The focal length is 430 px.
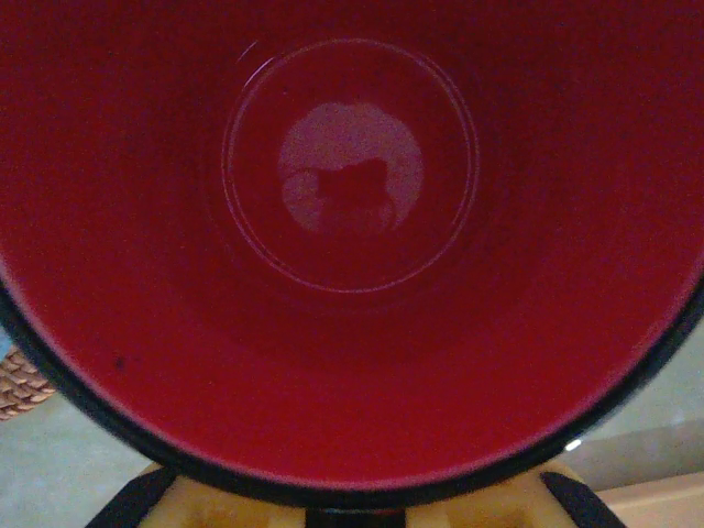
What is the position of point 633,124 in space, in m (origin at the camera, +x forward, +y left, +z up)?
(0.062, -0.040, 0.020)

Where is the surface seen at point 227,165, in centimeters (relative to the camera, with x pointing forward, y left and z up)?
(12.4, 3.6, 2.8)

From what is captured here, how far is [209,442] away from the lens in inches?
2.01

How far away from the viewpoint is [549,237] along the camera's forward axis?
0.253 ft

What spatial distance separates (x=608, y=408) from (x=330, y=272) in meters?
0.089

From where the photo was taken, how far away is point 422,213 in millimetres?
127

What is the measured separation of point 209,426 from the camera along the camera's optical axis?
54mm

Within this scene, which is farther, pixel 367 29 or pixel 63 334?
pixel 367 29

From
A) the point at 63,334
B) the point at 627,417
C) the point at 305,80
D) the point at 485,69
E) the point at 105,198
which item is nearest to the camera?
the point at 63,334

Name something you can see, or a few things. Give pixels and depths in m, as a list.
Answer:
- woven coaster [20,384]: 0.150 m

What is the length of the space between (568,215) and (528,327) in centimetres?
2.2

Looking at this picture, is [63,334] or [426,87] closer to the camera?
[63,334]

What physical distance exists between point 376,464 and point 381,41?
0.111 meters

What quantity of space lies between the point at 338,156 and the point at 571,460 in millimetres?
137

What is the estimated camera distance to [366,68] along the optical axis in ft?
0.407

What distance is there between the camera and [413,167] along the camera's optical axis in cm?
12.6

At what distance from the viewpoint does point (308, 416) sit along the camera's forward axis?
6.3 centimetres

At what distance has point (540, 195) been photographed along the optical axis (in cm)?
8.5
